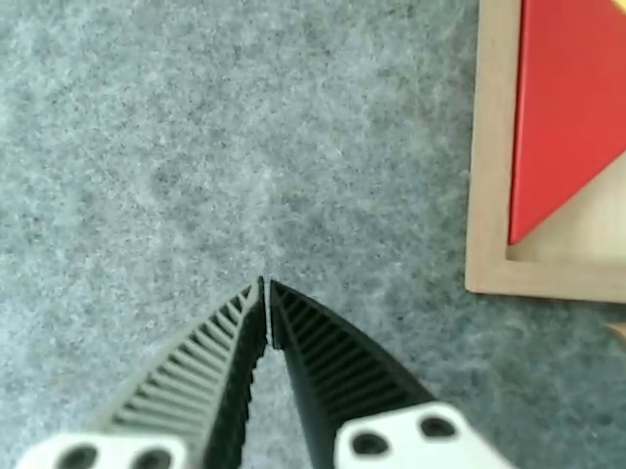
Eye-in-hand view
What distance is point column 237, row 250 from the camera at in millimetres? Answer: around 146 millimeters
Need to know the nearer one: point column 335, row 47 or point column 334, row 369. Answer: point column 334, row 369
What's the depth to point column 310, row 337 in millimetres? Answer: around 102 millimeters
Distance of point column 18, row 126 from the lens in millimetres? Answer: around 154 millimeters
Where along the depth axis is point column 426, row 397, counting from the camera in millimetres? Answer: around 83 millimeters
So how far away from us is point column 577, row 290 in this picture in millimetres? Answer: around 127 millimeters
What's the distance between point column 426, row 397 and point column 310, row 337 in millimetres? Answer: around 29 millimeters
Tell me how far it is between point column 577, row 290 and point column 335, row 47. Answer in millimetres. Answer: around 101 millimeters
